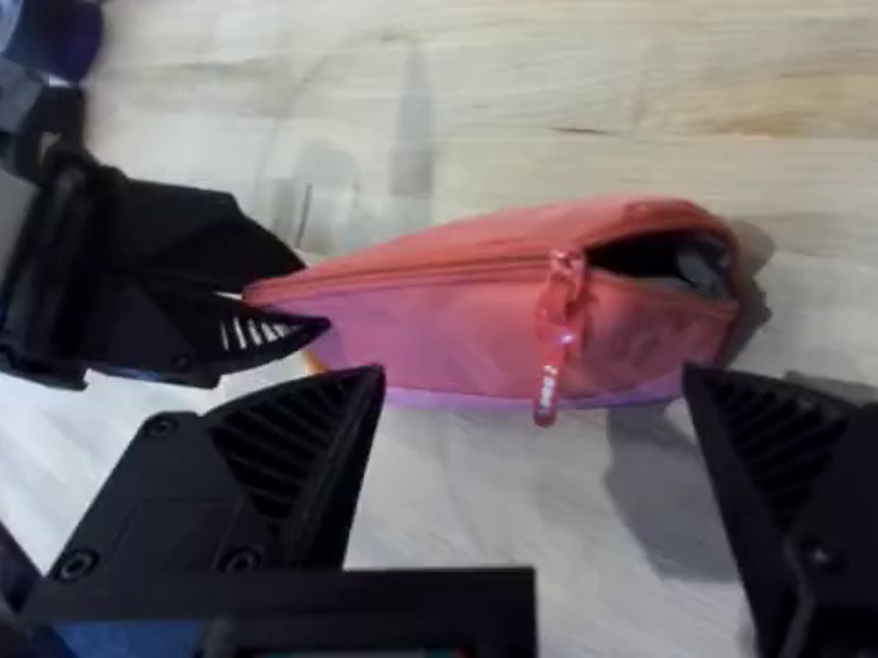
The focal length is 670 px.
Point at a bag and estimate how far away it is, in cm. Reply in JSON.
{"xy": [551, 302], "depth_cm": 21.7}
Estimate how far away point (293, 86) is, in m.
0.489
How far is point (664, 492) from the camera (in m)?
0.279
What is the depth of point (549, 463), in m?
0.314
